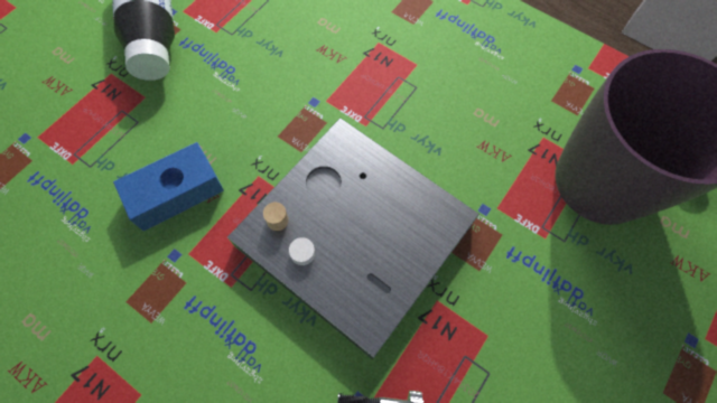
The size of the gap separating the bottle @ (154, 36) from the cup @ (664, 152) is 29 cm.
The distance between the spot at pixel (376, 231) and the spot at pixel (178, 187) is 14 cm.
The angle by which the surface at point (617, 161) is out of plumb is 3°.
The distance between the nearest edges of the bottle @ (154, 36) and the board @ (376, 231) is 13 cm.
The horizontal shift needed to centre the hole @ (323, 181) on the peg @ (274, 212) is 4 cm.
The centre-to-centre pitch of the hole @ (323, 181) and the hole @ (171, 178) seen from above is 10 cm.
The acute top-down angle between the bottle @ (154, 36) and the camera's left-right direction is 76°.
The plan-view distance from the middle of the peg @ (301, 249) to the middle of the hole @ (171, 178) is 10 cm.
